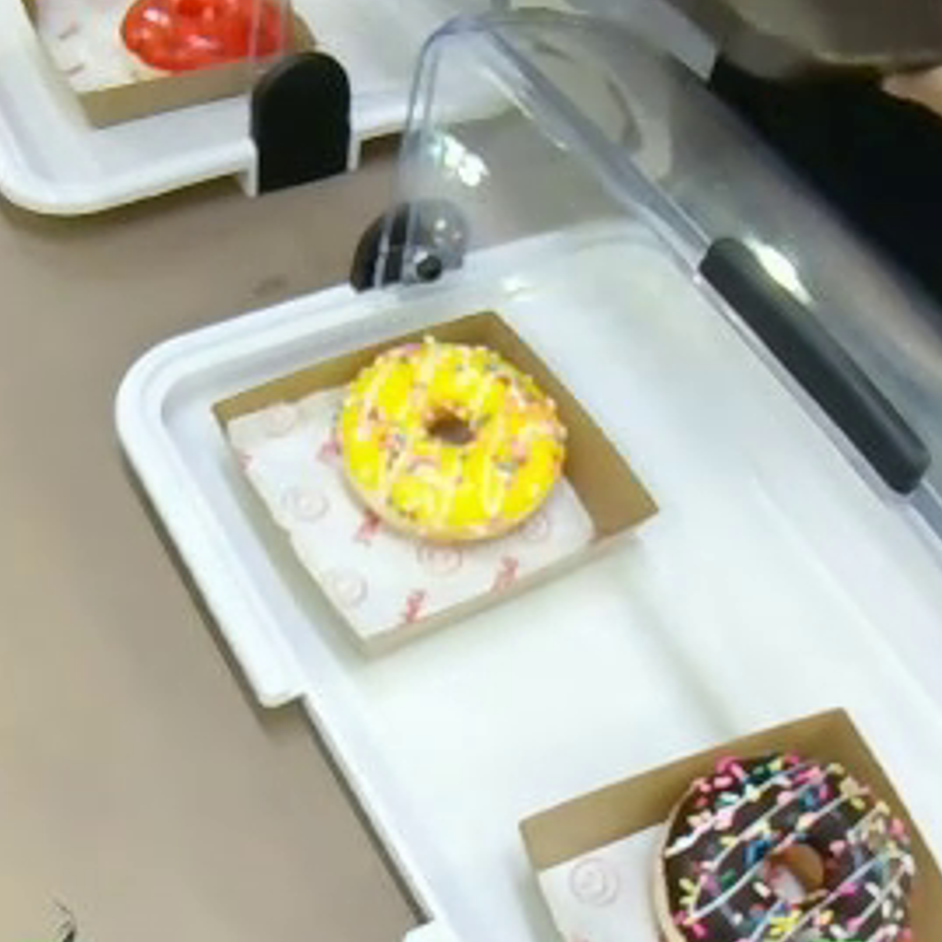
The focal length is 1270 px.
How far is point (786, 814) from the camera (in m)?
0.430
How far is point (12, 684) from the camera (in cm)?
47.4
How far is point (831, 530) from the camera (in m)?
0.551
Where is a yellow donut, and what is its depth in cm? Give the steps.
Location: (449, 439)
Edges: (358, 375), (537, 509)
Size in the image = sqrt((537 - 358)^2 + (509 - 375)^2) = 224 px
Real size ≈ 9.6 cm
Distance = focal length * real size / size in the image = 1270 * 9.6 / 224 = 54.4 cm
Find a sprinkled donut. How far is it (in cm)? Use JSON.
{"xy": [782, 842], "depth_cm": 42.6}
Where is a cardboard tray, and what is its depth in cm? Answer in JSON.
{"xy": [597, 471], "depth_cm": 52.7}
